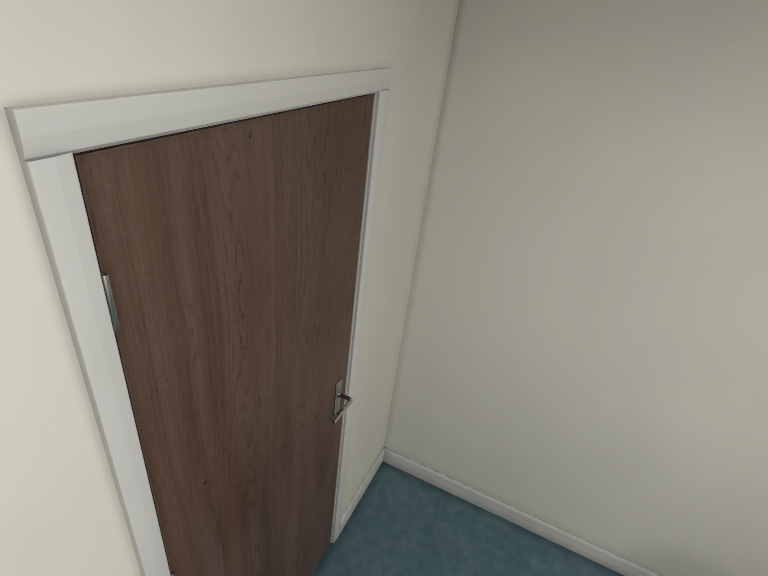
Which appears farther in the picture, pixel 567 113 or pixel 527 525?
pixel 527 525

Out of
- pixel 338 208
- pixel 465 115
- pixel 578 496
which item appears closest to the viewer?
pixel 338 208

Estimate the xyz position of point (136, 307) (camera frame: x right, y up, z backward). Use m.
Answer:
(-0.365, -0.029, -0.680)

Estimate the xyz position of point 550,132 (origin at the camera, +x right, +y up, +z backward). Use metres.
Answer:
(0.553, 0.516, -1.531)

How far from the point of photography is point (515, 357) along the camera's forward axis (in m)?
1.962

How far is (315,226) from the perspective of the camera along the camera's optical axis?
1.093 meters

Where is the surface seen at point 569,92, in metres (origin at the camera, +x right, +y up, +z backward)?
(0.587, 0.618, -1.459)

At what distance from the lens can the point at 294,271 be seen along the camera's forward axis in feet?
3.508

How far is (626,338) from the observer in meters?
1.721

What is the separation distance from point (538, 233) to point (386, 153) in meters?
0.691

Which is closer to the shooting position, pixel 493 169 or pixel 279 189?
pixel 279 189

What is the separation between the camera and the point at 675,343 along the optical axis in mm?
1653

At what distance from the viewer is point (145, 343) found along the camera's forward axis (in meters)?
0.719

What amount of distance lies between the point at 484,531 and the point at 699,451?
3.507ft

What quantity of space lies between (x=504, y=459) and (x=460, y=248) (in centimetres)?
109.6

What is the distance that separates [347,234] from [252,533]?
2.933 feet

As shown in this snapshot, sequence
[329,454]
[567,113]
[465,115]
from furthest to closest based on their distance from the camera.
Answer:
[329,454]
[465,115]
[567,113]

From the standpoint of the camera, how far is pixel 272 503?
4.540ft

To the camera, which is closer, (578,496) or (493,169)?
(493,169)

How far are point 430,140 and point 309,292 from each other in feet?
2.655

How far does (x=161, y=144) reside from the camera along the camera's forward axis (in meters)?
0.631

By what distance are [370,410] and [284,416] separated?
85.7 centimetres

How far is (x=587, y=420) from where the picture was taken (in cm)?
194.4
